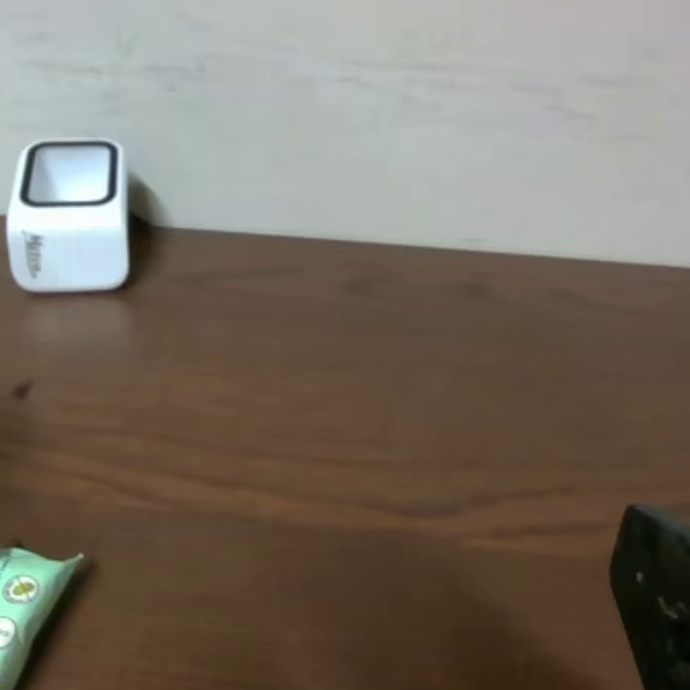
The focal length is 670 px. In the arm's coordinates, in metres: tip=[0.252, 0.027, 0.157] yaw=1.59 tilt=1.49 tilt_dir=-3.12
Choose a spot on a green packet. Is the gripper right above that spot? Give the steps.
Green packet: at (5, 588)
Spot straight below the gripper: below the picture
Gap right in the picture ≈ -0.100 m
Gap up in the picture ≈ 0.108 m
Picture right, in the arm's axes = (cos(yaw), sin(yaw)) = (cos(1.59), sin(1.59)) = (-0.019, 1.000)
Picture up, in the arm's axes = (-sin(yaw), cos(yaw)) = (-1.000, -0.019)
Move = gap right × picture right + gap up × picture up = -0.100 × (-0.019, 1.000) + 0.108 × (-1.000, -0.019) = (-0.106, -0.102) m
Goal = tip + move = (0.252, 0.027) + (-0.106, -0.102) = (0.146, -0.075) m
Distance to move = √((-0.106)² + (-0.102)²) = 0.147 m
Lined up (within 0.02 m)? 0.147 ≥ 0.02, so no
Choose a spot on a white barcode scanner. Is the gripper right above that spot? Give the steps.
White barcode scanner: at (68, 214)
Spot straight below the gripper: below the picture
Gap right in the picture ≈ -0.145 m
Gap up in the picture ≈ 0.400 m
Picture right, in the arm's axes = (cos(yaw), sin(yaw)) = (cos(1.59), sin(1.59)) = (-0.019, 1.000)
Picture up, in the arm's axes = (-sin(yaw), cos(yaw)) = (-1.000, -0.019)
Move = gap right × picture right + gap up × picture up = -0.145 × (-0.019, 1.000) + 0.400 × (-1.000, -0.019) = (-0.397, -0.153) m
Goal = tip + move = (0.252, 0.027) + (-0.397, -0.153) = (-0.145, -0.126) m
Distance to move = √((-0.397)² + (-0.153)²) = 0.425 m
Lined up (within 0.02 m)? 0.425 ≥ 0.02, so no
